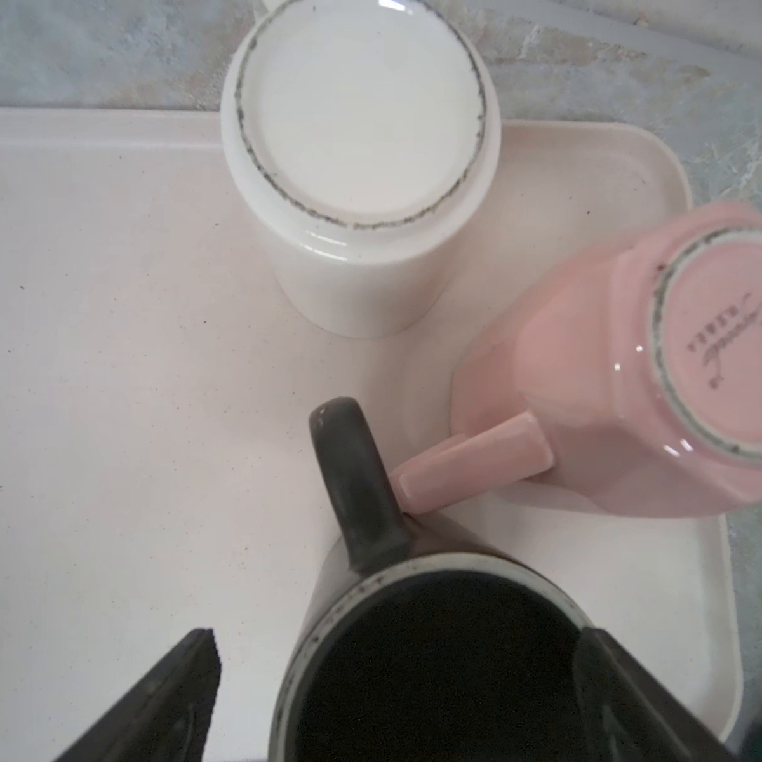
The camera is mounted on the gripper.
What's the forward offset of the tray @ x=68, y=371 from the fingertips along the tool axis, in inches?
4.5 in
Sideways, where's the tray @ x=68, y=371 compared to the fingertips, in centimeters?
14.9 cm to the left
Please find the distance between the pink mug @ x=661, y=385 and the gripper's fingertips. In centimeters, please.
7.7 cm
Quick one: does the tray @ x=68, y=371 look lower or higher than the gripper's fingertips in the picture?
Higher
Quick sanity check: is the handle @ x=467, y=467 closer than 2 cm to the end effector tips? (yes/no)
No
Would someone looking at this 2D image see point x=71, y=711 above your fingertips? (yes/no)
No
